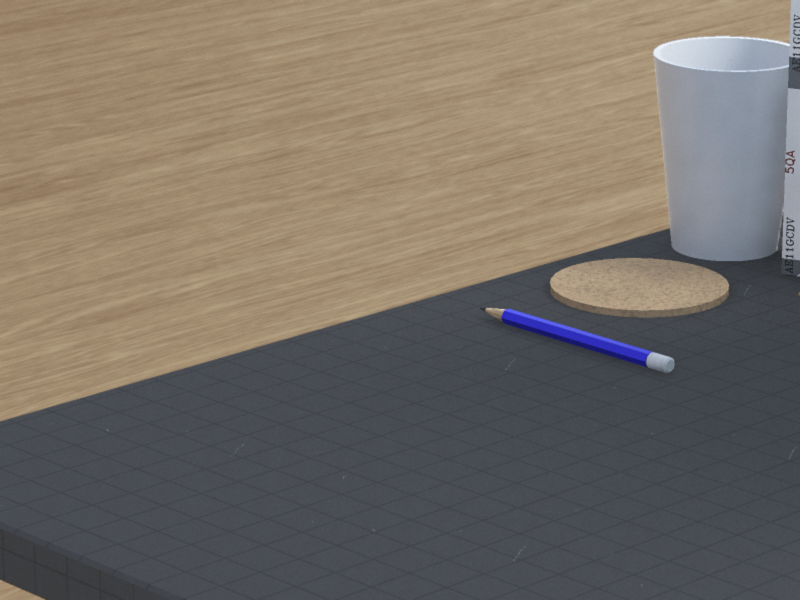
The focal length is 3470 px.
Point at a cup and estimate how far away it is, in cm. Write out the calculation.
Location: (724, 144)
Endpoints: (722, 37), (722, 260)
Apparent size = 260 - 37 = 223 px
Real size ≈ 13.3 cm
Depth = focal length · real size / apparent size = 3470 · 13.3 / 223 = 207.0 cm
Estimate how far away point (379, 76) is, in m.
6.169
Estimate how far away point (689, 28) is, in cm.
653.9
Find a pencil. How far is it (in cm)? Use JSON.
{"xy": [583, 339], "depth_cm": 180.4}
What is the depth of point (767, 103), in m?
1.925
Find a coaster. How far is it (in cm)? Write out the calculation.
Location: (639, 287)
Endpoints: (550, 287), (728, 287)
Apparent size = 728 - 550 = 178 px
Real size ≈ 9.7 cm
Depth = focal length · real size / apparent size = 3470 · 9.7 / 178 = 189.1 cm
